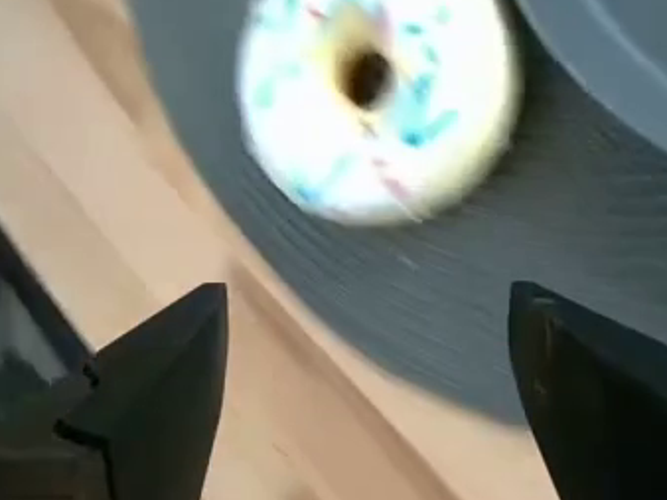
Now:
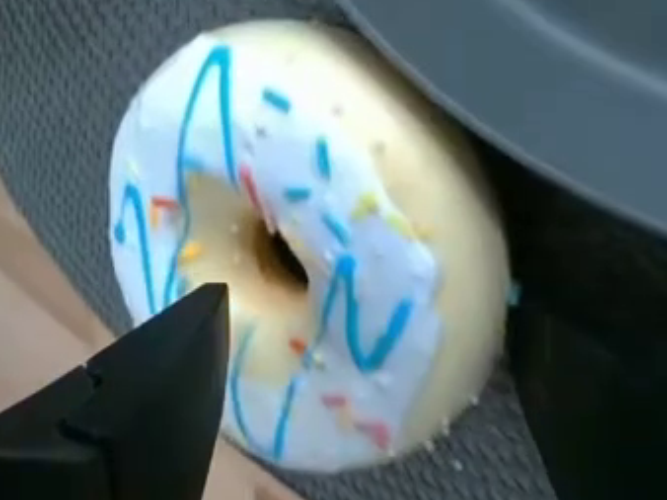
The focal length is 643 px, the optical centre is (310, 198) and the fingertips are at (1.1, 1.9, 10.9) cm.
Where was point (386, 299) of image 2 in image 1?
[438, 108]
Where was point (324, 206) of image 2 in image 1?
[431, 41]
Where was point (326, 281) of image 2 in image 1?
[408, 88]
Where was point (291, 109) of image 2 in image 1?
out of view
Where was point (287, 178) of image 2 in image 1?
[412, 19]
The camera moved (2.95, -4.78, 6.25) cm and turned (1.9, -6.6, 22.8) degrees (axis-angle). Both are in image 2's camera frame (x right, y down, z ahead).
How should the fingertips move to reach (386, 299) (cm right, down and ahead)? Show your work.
Match in image 1: (438, 108)
Lens distortion: small
Corrected for the turn = (438, 108) rotated by (-1.9, 6.6, -22.8) degrees = (472, 69)
Shift in y = 69 - 299 = -230 px
Pixels from centre = 69 - 198 = -129 px
Depth = (focal length * move down - pixels from centre * move ahead) / shift = (643 * (-4.78) - (-129) * 6.25) / (-230) = (-3073.54 - (-806.25)) / (-230) = -2267.29 / (-230) = 9.9 cm
Right of the camera = (x - centre x) * depth / focal length = (386 - 310) * 9.9 / 643 = 1.2 cm
Down from the camera = (y - centre y) * depth / focal length = (299 - 198) * 9.9 / 643 = 1.6 cm
From the fingertips = (right, down, depth) - fingertips = (1.2, 1.6, 9.9) - (1.1, 1.9, 10.9) = (0.1, -0.3, -1.0) cm
Would closing now pinch that exact spot? yes
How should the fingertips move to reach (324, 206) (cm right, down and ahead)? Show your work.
Match in image 1: (431, 41)
Lens distortion: small
Corrected for the turn = (431, 41) rotated by (-1.9, 6.6, -22.8) degrees = (438, 10)
Shift in y = 10 - 206 = -196 px
Pixels from centre = 10 - 198 = -188 px
Depth = (focal length * move down - pixels from centre * move ahead) / shift = (643 * (-4.78) - (-188) * 6.25) / (-196) = (-3073.54 - (-1175)) / (-196) = -1898.54 / (-196) = 9.7 cm
Right of the camera = (x - centre x) * depth / focal length = (324 - 310) * 9.7 / 643 = 0.2 cm
Down from the camera = (y - centre y) * depth / focal length = (206 - 198) * 9.7 / 643 = 0.1 cm
From the fingertips = (right, down, depth) - fingertips = (0.2, 0.1, 9.7) - (1.1, 1.9, 10.9) = (-0.9, -1.8, -1.2) cm
Would closing now pinch that exact spot? no
